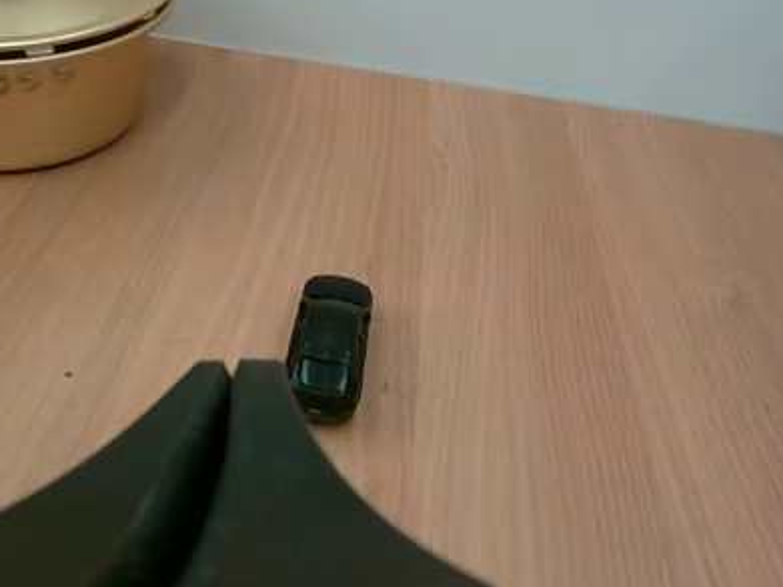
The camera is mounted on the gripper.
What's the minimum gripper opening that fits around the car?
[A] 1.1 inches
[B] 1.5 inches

[A]

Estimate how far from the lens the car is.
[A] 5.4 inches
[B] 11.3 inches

[B]

